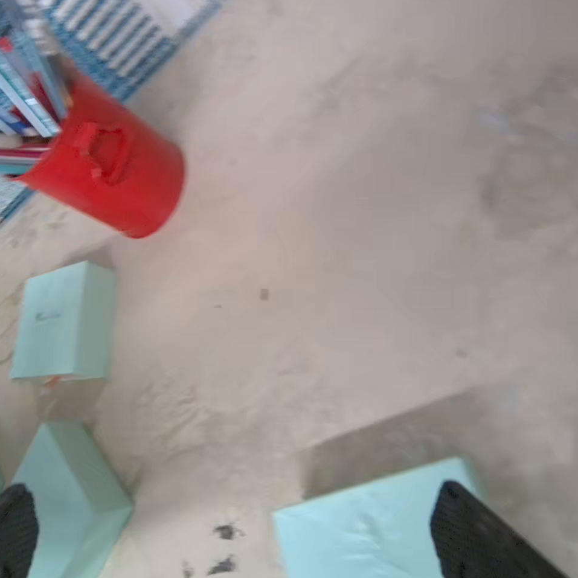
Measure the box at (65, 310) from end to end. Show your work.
Real span ≈ 9.2 cm
Endpoints: (59, 376), (70, 266)
Span in the image = √((70 - 59)² + (376 - 266)²) = 111 px
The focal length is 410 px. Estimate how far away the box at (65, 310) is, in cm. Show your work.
Depth = focal length × real span / span in the image = 410 × 9.2 / 111 = 34.0 cm
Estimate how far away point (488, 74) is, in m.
0.251
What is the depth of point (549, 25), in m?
0.239
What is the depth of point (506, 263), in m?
0.219
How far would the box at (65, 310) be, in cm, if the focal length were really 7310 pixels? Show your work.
Depth = focal length × real span / span in the image = 7310 × 9.2 / 111 = 605.9 cm
